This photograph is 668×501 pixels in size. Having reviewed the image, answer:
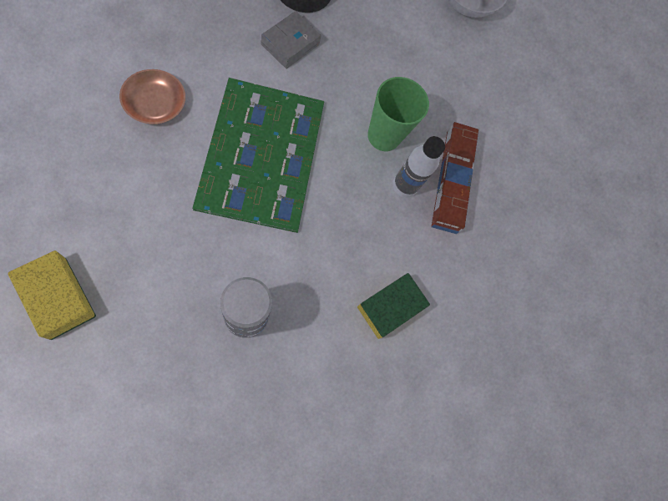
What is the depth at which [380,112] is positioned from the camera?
75.8cm

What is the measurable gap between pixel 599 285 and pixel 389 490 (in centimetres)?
50.4

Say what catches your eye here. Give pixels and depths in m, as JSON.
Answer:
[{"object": "sponge", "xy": [393, 306], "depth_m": 0.753}, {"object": "bottle", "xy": [418, 167], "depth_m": 0.745}, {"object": "can", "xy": [245, 306], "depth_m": 0.624}]

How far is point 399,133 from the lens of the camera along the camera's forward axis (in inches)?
30.92

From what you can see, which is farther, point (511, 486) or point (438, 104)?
point (438, 104)

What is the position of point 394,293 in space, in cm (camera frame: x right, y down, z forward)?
(9.4, 6.7, 75.9)

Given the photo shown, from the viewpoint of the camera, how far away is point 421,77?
922 millimetres

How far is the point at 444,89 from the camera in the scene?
0.923m

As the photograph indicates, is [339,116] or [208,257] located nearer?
[208,257]

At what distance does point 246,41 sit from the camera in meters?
0.879

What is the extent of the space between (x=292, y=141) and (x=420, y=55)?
321 mm

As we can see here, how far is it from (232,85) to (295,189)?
0.217 meters

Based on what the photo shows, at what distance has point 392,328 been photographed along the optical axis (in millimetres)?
743

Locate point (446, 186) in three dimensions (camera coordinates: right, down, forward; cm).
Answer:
(18.9, -10.8, 82.3)

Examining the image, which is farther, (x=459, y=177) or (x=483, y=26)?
(x=483, y=26)

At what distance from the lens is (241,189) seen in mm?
787

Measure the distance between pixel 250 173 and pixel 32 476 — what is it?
51.8 centimetres

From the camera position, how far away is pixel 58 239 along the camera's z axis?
726 mm
